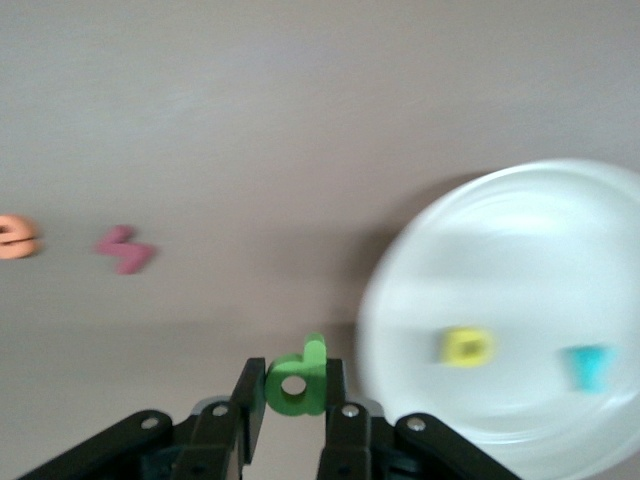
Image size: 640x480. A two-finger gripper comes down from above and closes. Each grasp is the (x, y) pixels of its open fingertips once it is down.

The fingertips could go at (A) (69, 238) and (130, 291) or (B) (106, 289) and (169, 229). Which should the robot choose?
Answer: B

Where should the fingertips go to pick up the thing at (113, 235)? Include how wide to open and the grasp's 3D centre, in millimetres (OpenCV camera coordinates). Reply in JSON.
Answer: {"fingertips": [[95, 222], [156, 275]], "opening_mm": 46, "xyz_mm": [-116, 5, 227]}

